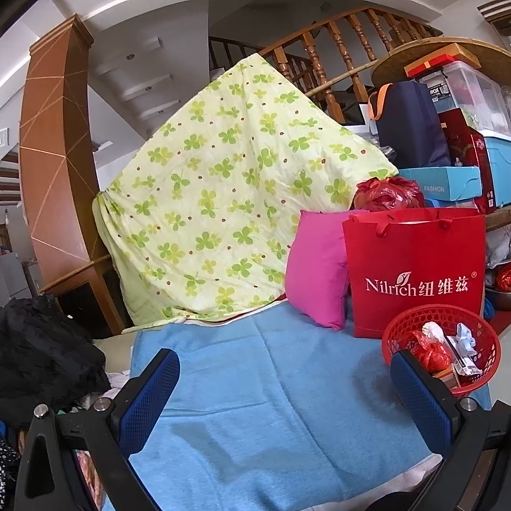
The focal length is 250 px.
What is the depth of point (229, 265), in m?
1.264
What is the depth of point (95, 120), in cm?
217.2
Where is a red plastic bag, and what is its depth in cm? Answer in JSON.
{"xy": [393, 191], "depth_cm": 64.8}
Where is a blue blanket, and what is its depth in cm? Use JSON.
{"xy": [284, 413], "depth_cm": 49.1}
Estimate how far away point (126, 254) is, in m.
1.095
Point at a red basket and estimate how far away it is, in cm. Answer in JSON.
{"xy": [447, 316], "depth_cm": 46.4}
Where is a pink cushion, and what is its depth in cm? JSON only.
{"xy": [316, 269], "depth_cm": 80.5}
